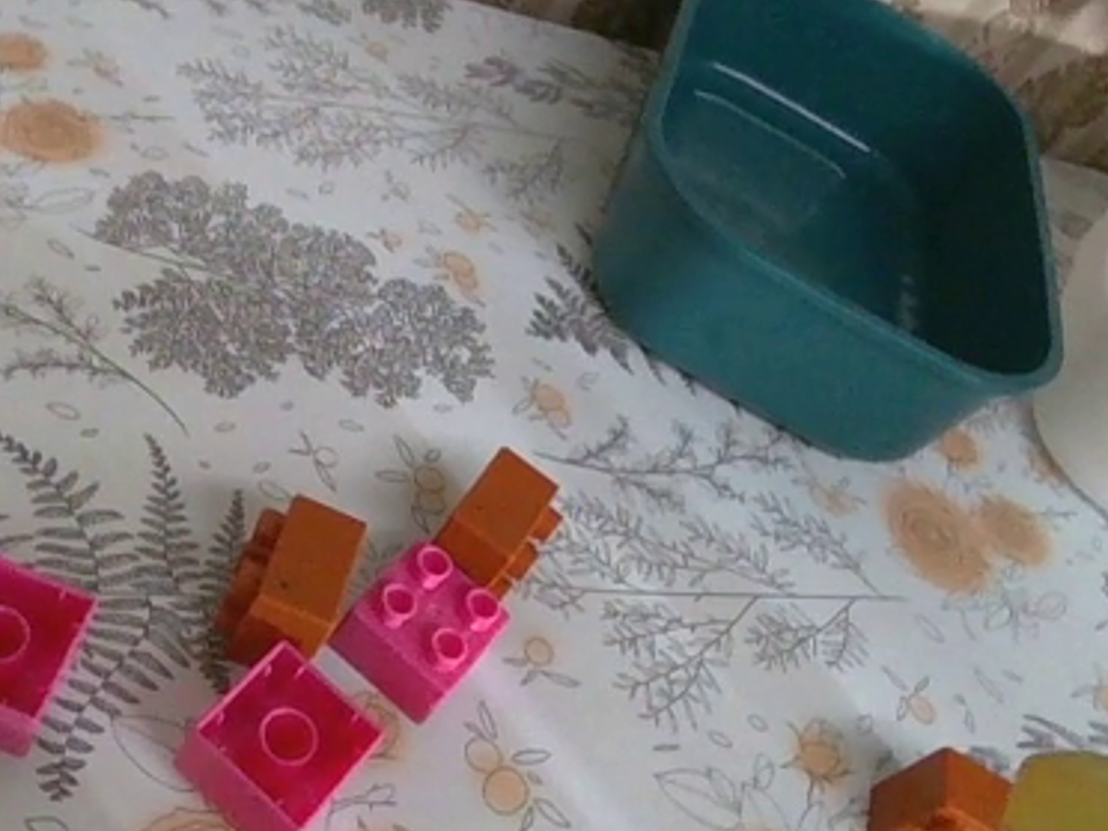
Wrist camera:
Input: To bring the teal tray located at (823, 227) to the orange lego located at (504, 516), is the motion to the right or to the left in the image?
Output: Left
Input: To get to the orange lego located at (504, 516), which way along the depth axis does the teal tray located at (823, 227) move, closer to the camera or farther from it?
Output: Closer
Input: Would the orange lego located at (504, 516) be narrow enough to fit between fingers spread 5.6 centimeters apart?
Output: Yep
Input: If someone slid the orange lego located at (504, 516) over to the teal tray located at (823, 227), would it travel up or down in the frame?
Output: Up
